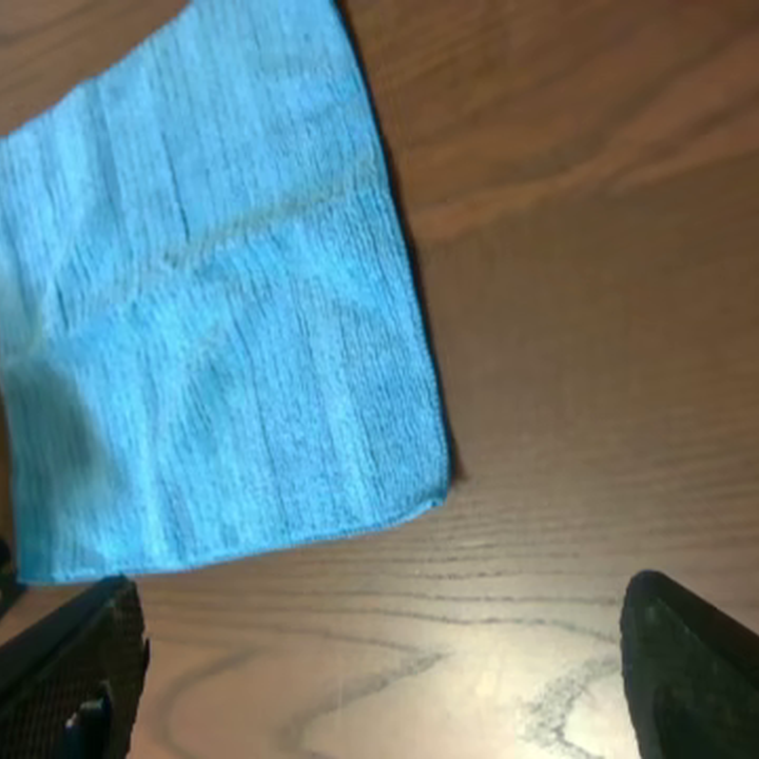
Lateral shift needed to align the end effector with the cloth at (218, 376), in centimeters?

8.5 cm to the left

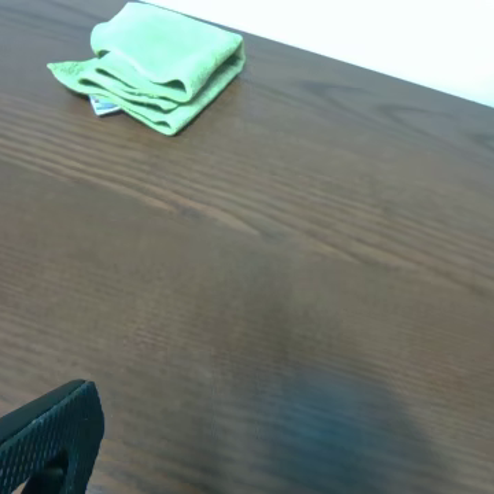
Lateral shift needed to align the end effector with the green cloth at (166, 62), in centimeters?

11.9 cm to the left

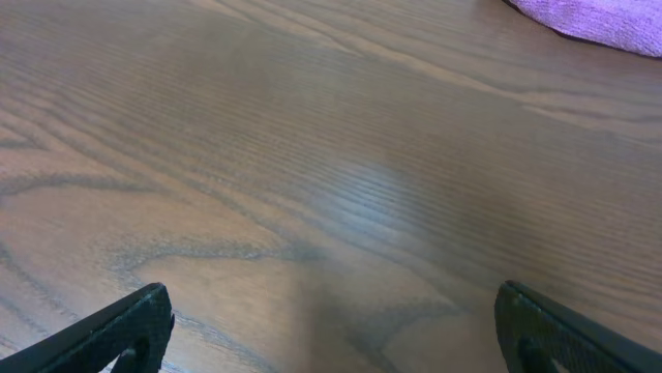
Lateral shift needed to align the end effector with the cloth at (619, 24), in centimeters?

26.5 cm to the right

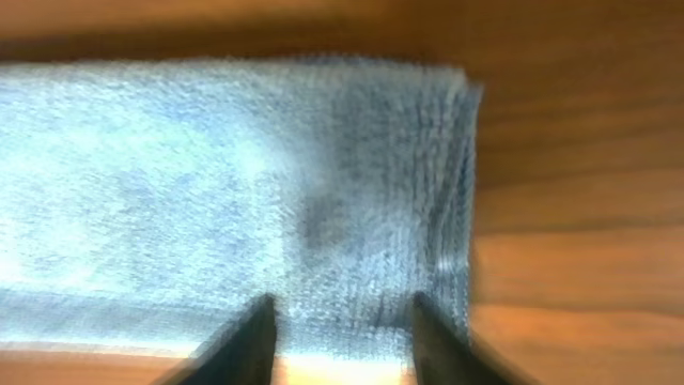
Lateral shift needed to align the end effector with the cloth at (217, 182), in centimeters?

3.9 cm to the left

